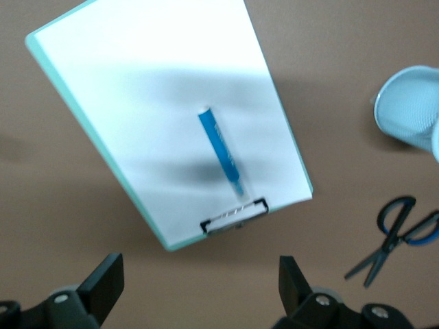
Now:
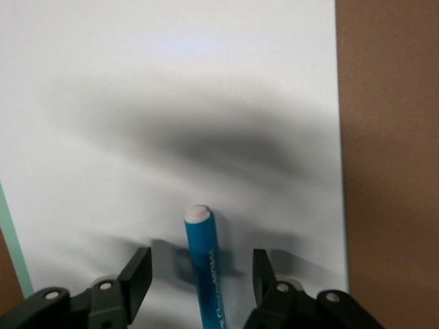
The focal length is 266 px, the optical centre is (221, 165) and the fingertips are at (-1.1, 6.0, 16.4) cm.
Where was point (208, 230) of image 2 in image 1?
[210, 116]
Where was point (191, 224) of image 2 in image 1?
[201, 114]
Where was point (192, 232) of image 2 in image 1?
[203, 119]
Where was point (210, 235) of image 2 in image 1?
[212, 118]
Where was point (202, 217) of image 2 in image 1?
[205, 109]
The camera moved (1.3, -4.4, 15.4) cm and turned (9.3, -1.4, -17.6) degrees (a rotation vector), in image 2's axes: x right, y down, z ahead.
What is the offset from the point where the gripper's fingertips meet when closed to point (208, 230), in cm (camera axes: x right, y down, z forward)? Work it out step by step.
Same point in image 1: (210, 116)
Lens distortion: small
Corrected for the turn = (210, 116) rotated by (-9.3, 1.4, 17.6) degrees = (225, 159)
Parallax in y = 159 − 230 = -71 px
Pixels from centre = 159 − 165 = -6 px
Depth = (focal length × move down − pixels from centre × move ahead) ÷ parallax = (266 × (-4.4) − (-6) × 15.4) ÷ (-71) = (-1170.4 − (-92.4)) ÷ (-71) = -1078 ÷ (-71) = 15.2 cm
Right of the camera = (x − centre x) × depth ÷ focal length = (208 − 221) × 15.2 ÷ 266 = -0.7 cm
Down from the camera = (y − centre y) × depth ÷ focal length = (230 − 165) × 15.2 ÷ 266 = 3.7 cm
From the fingertips = (right, down, depth) − fingertips = (-0.7, 3.7, 15.2) − (-1.1, 6.0, 16.4) = (0.4, -2.3, -1.2) cm
Between the fingers? no
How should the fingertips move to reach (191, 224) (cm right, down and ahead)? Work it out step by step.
Same point in image 1: (201, 114)
Lens distortion: small
Corrected for the turn = (201, 114) rotated by (-9.3, 1.4, 17.6) degrees = (217, 155)
Parallax in y = 155 − 224 = -69 px
Pixels from centre = 155 − 165 = -10 px
Depth = (focal length × move down − pixels from centre × move ahead) ÷ parallax = (266 × (-4.4) − (-10) × 15.4) ÷ (-69) = (-1170.4 − (-154)) ÷ (-69) = -1016.4 ÷ (-69) = 14.7 cm
Right of the camera = (x − centre x) × depth ÷ focal length = (191 − 221) × 14.7 ÷ 266 = -1.7 cm
Down from the camera = (y − centre y) × depth ÷ focal length = (224 − 165) × 14.7 ÷ 266 = 3.3 cm
From the fingertips = (right, down, depth) − fingertips = (-1.7, 3.3, 14.7) − (-1.1, 6.0, 16.4) = (-0.6, -2.7, -1.7) cm
Between the fingers? no
